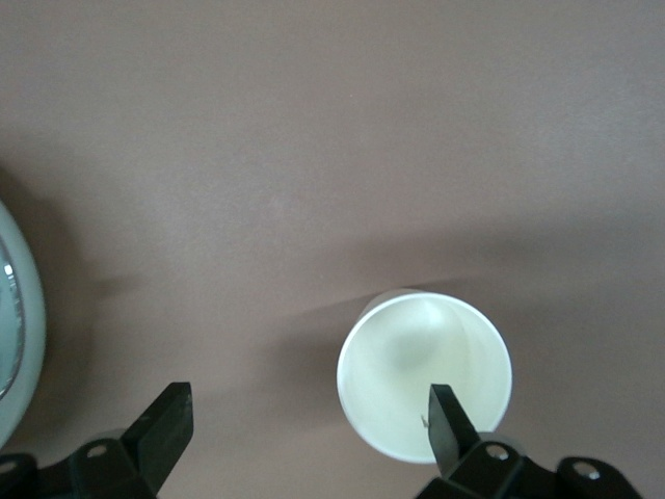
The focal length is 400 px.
Q1. Say the depth of the point at (500, 172).
A1. 25.0 centimeters

Q2. Say the depth of the point at (134, 64).
A2. 25.6 centimeters

Q3. Say the depth of the point at (523, 48).
A3. 24.6 centimeters

Q4. Say the depth of the point at (550, 43).
A4. 24.5 centimeters

Q5. Say the depth of the point at (165, 45).
A5. 25.4 centimeters

Q6. Say the depth of the point at (567, 422).
A6. 25.8 centimeters

